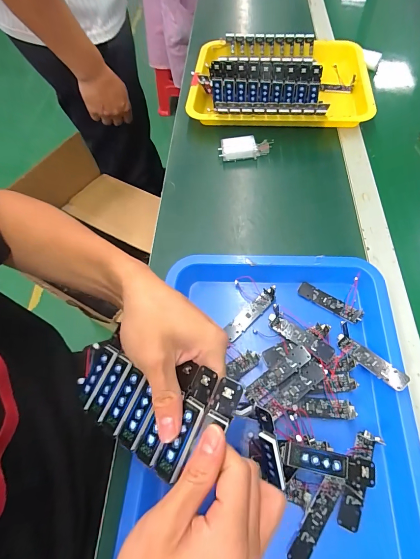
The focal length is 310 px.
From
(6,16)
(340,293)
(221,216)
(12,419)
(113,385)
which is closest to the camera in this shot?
(113,385)

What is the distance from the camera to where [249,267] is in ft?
1.243

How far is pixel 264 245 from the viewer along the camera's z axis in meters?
0.426

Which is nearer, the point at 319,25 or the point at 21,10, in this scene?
the point at 21,10

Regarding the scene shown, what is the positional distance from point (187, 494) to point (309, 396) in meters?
0.175

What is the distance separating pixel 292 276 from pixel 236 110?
0.310 m

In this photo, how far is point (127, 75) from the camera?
0.894 meters

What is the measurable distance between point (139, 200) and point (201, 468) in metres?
0.842

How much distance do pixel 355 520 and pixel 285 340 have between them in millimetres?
169

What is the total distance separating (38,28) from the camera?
47.5 cm

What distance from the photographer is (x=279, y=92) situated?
0.489m

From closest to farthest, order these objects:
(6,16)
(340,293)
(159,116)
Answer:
(340,293) → (6,16) → (159,116)

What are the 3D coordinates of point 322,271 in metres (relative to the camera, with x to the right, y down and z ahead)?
(0.142, -0.012, 0.367)

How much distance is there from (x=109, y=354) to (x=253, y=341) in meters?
0.156

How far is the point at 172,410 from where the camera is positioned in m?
0.232

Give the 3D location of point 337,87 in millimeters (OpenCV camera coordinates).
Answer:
(253, -380, 543)

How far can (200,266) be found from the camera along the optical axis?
39.0 centimetres

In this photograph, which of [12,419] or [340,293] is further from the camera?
[340,293]

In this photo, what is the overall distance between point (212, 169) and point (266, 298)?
252mm

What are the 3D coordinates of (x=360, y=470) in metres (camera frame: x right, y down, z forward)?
(0.132, 0.162, 0.264)

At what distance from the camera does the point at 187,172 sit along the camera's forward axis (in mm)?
500

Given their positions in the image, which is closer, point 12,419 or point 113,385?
point 113,385

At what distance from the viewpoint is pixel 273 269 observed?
0.376 metres
